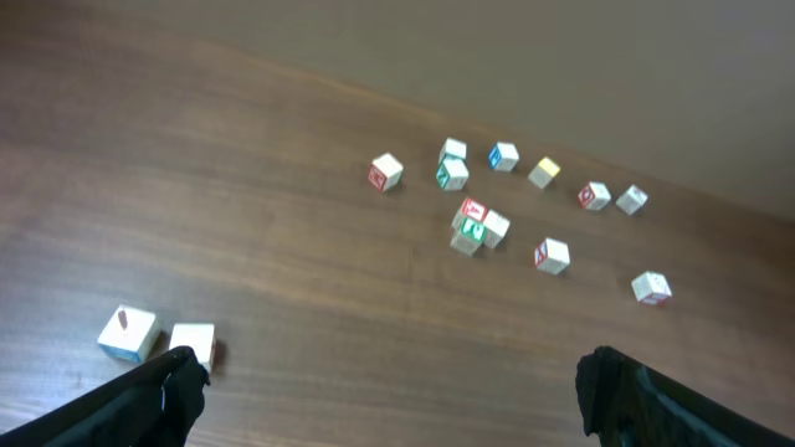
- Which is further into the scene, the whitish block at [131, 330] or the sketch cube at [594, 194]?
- The sketch cube
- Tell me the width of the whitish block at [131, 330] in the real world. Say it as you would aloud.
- Thirty-six millimetres
